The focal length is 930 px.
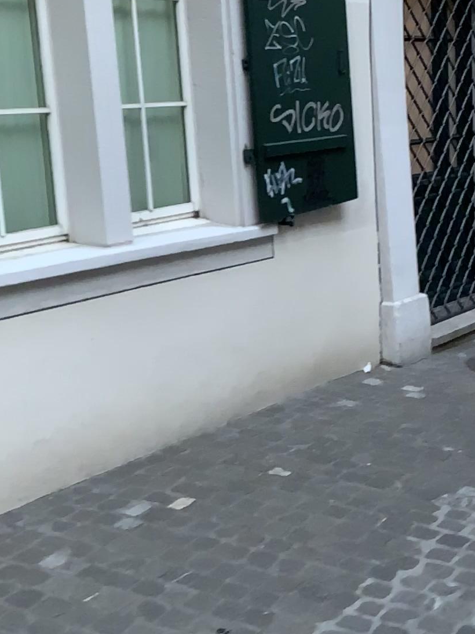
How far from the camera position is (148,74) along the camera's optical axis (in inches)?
169

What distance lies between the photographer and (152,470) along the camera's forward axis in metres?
3.82

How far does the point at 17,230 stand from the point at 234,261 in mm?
1051

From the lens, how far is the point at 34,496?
3.57m

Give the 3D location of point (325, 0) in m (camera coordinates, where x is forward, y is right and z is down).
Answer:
(4.60, 0.45, -1.61)

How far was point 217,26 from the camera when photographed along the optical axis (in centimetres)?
422

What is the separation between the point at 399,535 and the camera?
3.15 metres

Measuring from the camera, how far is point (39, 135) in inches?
153

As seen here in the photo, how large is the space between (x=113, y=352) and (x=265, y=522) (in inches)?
39.9

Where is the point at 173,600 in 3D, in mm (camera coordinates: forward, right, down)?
(2775, -185, 815)

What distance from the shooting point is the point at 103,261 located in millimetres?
3788

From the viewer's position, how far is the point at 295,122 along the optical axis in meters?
4.55

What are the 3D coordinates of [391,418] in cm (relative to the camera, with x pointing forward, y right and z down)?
(440, 72, 47)

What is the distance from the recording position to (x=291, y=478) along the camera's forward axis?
145 inches
